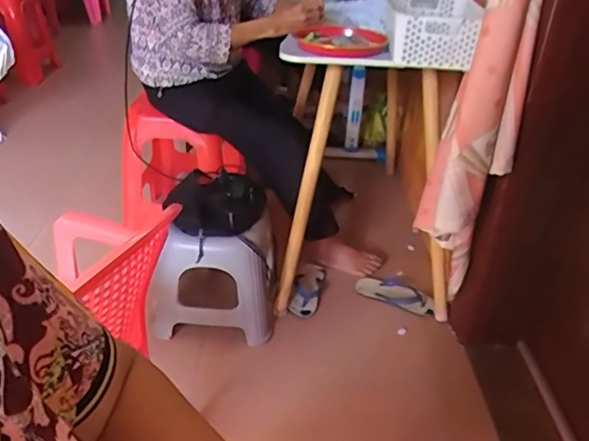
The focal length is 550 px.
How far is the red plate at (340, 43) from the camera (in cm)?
131.5
